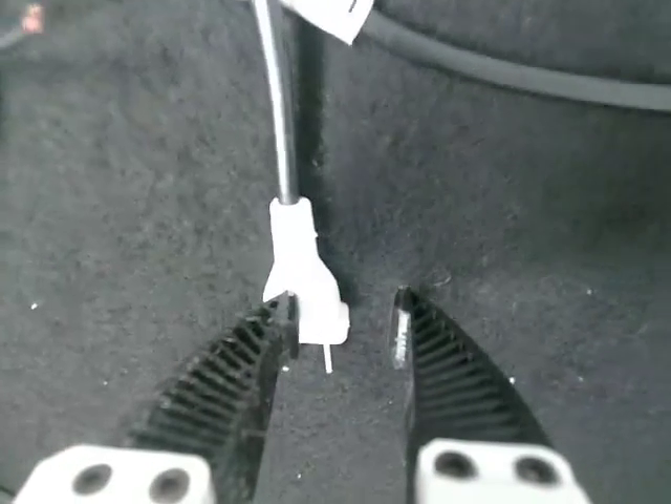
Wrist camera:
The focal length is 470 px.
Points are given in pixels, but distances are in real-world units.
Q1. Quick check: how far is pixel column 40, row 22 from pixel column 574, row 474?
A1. Around 7.9in

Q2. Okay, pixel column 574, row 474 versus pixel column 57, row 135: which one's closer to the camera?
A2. Pixel column 57, row 135

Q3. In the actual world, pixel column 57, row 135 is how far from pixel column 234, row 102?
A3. Around 1.7in

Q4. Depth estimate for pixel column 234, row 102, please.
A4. Around 4.1in

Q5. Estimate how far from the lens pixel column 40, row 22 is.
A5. Around 3.8in

